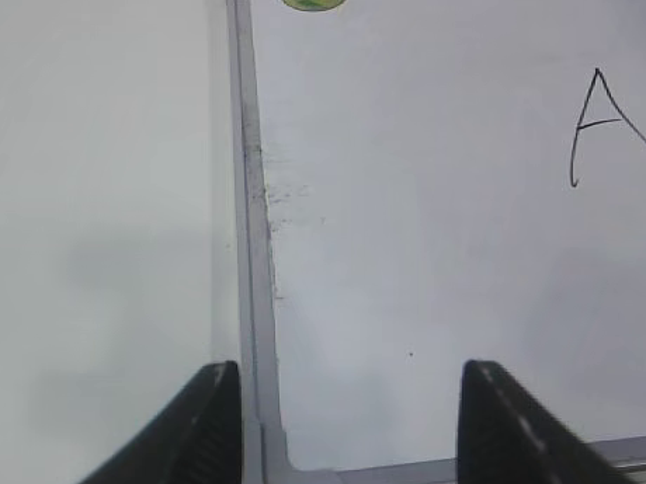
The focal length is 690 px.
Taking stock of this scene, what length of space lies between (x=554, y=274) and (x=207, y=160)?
0.723ft

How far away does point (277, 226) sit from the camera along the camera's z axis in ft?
1.294

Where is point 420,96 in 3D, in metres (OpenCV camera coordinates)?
(0.066, -0.098, 0.462)

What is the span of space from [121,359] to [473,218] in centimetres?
20.7

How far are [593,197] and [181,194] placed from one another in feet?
0.805

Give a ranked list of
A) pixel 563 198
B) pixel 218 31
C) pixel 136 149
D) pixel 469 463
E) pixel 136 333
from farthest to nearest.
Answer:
pixel 218 31 > pixel 136 149 > pixel 563 198 > pixel 136 333 > pixel 469 463

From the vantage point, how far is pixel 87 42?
51.9 centimetres

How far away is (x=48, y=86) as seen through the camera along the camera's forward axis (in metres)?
0.488

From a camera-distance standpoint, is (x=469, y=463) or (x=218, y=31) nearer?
(x=469, y=463)

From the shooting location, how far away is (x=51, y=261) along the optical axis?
0.393 metres

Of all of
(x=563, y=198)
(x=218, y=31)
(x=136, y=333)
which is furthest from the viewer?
(x=218, y=31)

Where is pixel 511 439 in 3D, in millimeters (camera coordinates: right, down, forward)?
(24, 26, 90)

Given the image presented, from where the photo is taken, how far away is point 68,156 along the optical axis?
445 millimetres

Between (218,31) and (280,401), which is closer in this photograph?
(280,401)

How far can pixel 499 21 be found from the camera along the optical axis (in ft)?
1.675

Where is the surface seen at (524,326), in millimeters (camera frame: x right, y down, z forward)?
(102, 43, 351)

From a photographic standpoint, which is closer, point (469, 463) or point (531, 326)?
point (469, 463)

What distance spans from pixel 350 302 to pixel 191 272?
0.091m

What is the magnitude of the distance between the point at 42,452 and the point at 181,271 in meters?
0.113

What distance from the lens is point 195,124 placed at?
46.0 cm

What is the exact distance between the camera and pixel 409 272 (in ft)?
1.222

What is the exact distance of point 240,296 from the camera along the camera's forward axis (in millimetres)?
368

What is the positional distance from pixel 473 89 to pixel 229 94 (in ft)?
0.548
